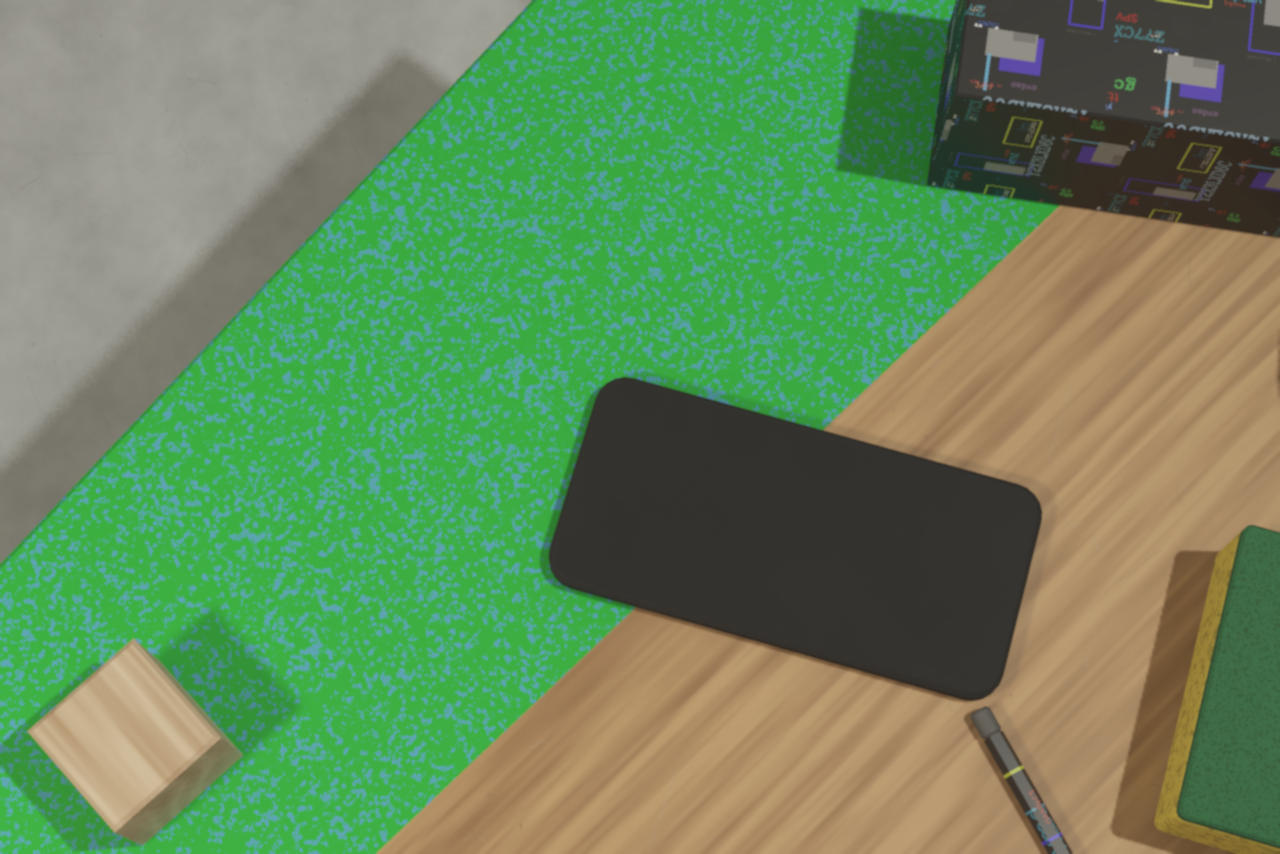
> What is the Euclidean distance between the phone at pixel (797, 538) and the cube at pixel (135, 743)? I need it in millimeters. Leave out the unit.
220
> Is point (121, 212) nearer the camera than point (900, 595), or is it the reverse?
point (900, 595)
> I'm trying to tell which is farther from the camera, the phone at pixel (797, 538) or point (341, 12).
point (341, 12)
> How far away from the viewer does point (1100, 201) sit? I need it in millimeters. Leave out the unit.
780
> How far back from the lens is the cube at pixel (135, 743)? I need it in millimeters. Leave out the unit.
697
> What distance is there between point (341, 12) and point (1100, 201)? I need it in millimeters. Leave out the unit.
856
> Need depth of point (1263, 826) from the camera. I need it in millimeters. Leave out the unit.
692
> Report the depth value at point (1273, 838). I need it in millimeters. Leave out the unit.
691
